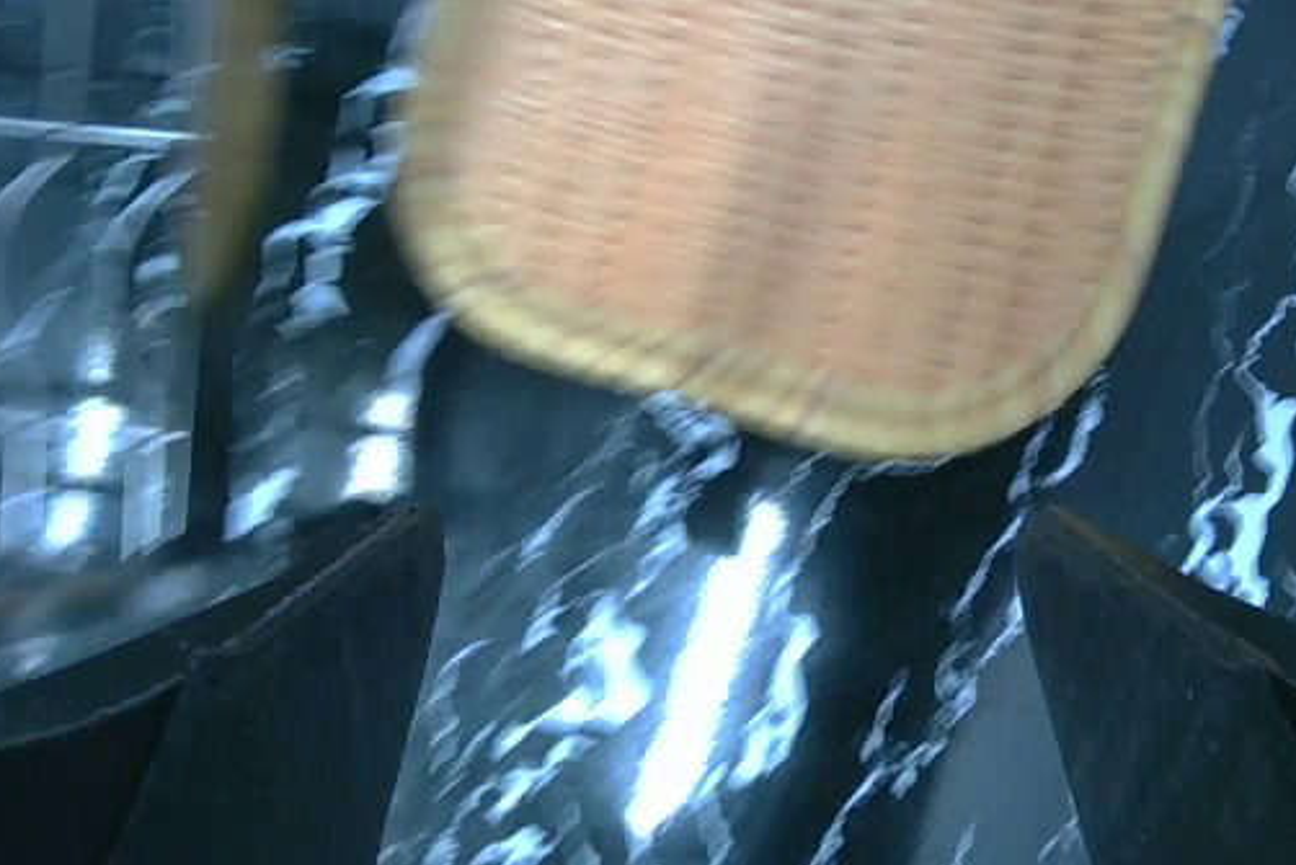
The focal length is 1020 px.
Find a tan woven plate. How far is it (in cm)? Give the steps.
Position in the image: (806, 107)
Edge pixels: (440, 9), (1187, 141)
Span in pixels = sqrt((1187 - 440)^2 + (141 - 9)^2) = 759 px
True span ≈ 20.1 cm
Distance from the camera = focal length * true span / span in pixels = 1020 * 20.1 / 759 = 27.0 cm
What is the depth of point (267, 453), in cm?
32.3
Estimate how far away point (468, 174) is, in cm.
27.9
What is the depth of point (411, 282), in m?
0.32
